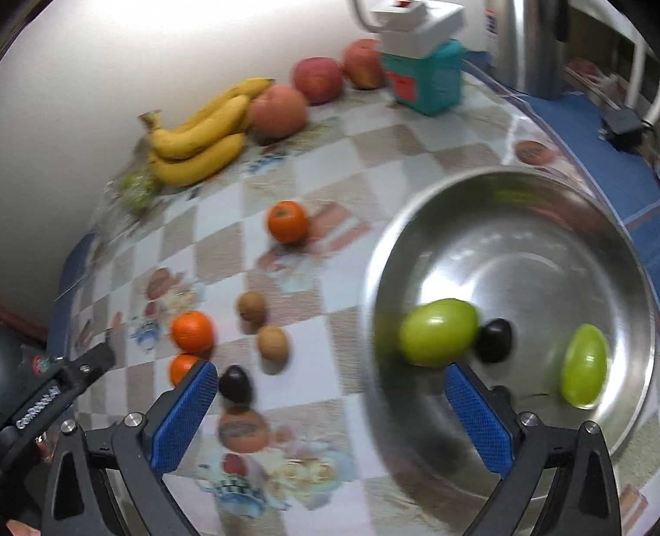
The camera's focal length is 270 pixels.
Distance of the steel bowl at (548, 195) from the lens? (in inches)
6.0 in.

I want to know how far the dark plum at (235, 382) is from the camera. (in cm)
16.9 cm.

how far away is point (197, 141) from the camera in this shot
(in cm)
28.5 cm.

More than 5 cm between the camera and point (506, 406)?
Yes.

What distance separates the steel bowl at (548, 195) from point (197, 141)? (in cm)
37.9 cm.

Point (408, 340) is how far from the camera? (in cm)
13.9 cm.

